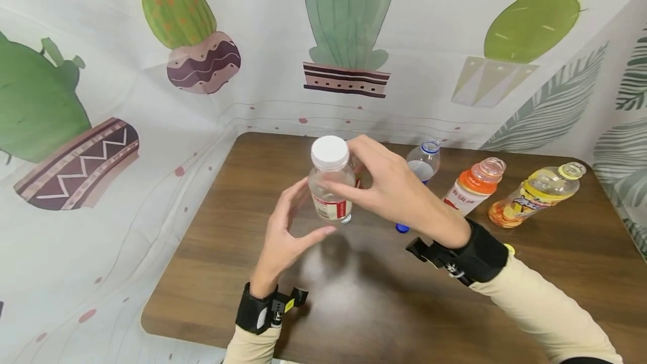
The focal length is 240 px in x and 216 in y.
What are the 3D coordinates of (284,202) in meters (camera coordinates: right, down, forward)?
(-0.063, 0.032, 0.351)

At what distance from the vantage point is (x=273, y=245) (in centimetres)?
34.3

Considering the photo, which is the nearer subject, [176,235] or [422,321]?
[422,321]

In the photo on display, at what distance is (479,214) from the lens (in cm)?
60.4

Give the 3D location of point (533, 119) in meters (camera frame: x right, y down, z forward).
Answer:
(0.479, -0.164, 0.566)

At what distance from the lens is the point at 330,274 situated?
51.1cm

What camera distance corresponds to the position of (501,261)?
0.255m

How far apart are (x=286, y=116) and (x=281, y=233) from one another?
0.443 meters

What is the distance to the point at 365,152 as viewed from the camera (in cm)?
26.6

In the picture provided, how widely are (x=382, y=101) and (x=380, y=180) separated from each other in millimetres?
393

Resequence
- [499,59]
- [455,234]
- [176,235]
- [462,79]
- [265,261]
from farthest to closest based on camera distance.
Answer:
1. [176,235]
2. [462,79]
3. [499,59]
4. [265,261]
5. [455,234]

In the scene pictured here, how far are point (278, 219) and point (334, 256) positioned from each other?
0.234m

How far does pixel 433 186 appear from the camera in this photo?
723mm

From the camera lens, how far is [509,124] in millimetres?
590

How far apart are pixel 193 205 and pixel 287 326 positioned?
38.5cm

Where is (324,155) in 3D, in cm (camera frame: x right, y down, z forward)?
(-0.4, -3.2, 25.2)

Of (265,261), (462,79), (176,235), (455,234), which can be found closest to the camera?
(455,234)

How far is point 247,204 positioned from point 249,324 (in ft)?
1.079

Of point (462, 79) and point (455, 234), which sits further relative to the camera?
point (462, 79)

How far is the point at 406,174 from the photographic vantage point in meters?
0.256

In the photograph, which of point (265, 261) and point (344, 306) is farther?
point (344, 306)

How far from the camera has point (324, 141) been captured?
25.8 cm

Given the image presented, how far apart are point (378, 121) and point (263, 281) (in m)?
0.509
